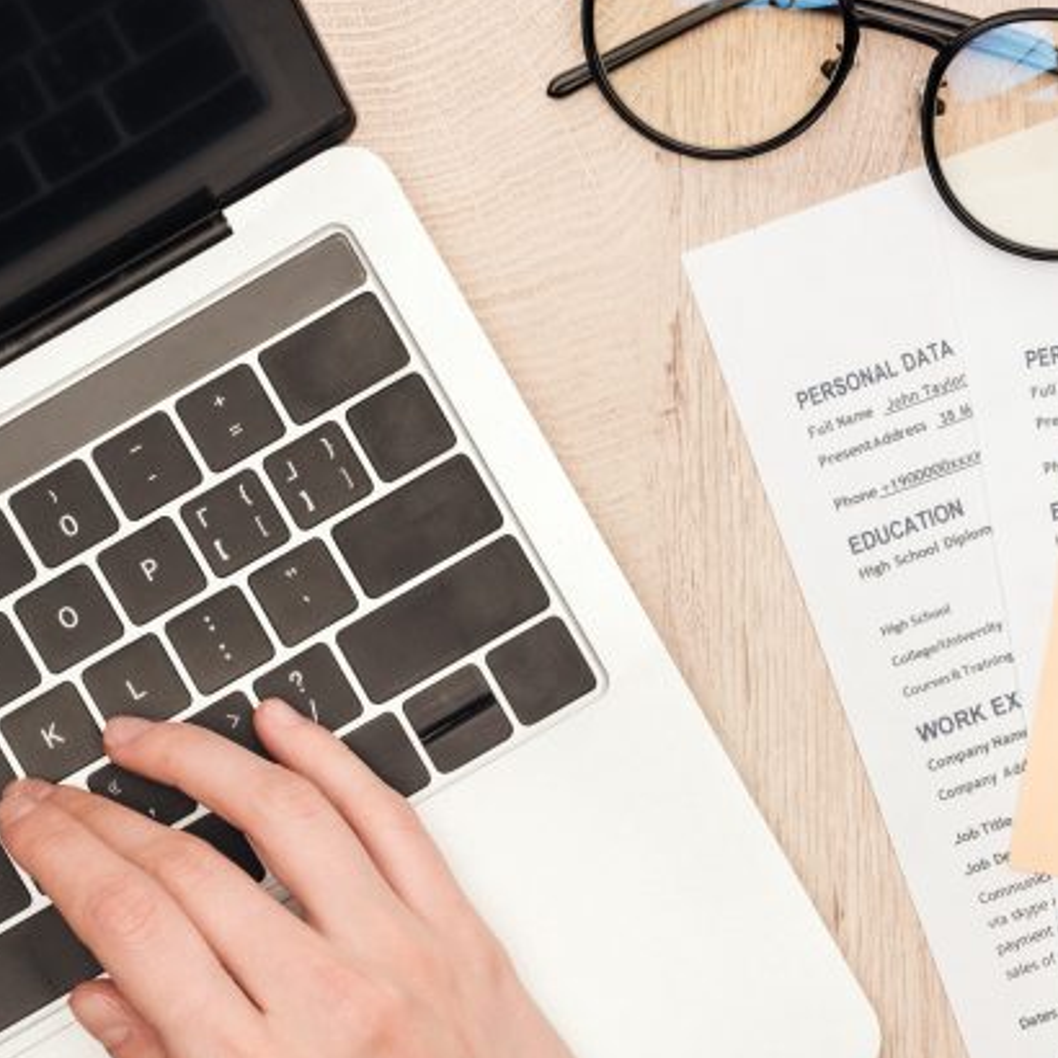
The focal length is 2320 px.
So how long's the shift key located at (445, 620)?
1) 8.0 cm
2) 3.8 cm
Answer: 2
Tell me the distance from the camera to the shift key located at (445, 620).
1) 11.8 cm
2) 43.2 cm
3) 22.6 cm
4) 6.2 cm
Answer: 2
